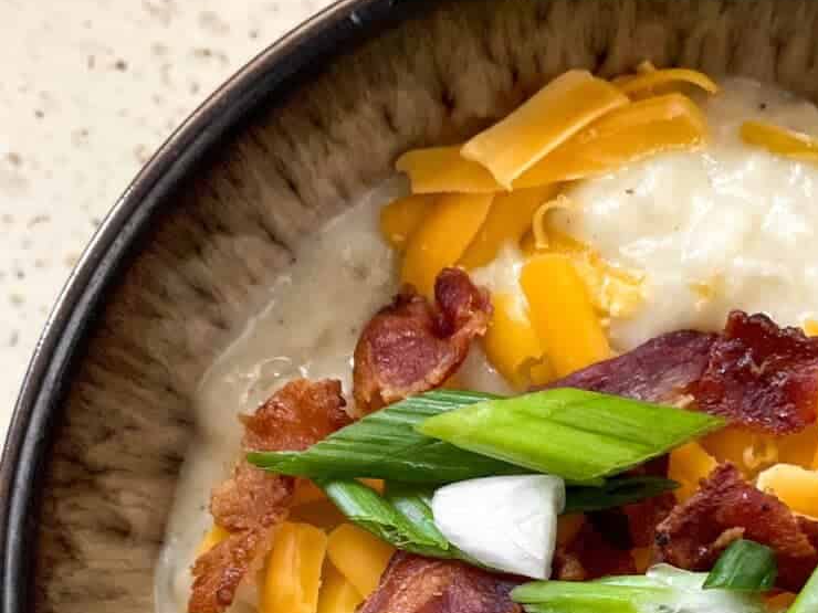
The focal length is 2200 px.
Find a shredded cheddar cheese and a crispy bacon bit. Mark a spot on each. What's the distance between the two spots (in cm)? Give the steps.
Shredded cheddar cheese: at (543, 125), depth ≈ 25.0 cm
Crispy bacon bit: at (724, 371), depth ≈ 24.1 cm
Difference across the image ≈ 3.5 cm
Depth difference = 25.0 - 24.1 = 0.9 cm
Distance = √(difference across the image² + depth difference²) = √(3.5² + 0.9²) = 3.6 cm
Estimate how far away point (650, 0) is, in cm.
24.6
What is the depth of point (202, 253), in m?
0.246
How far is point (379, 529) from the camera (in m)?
0.246
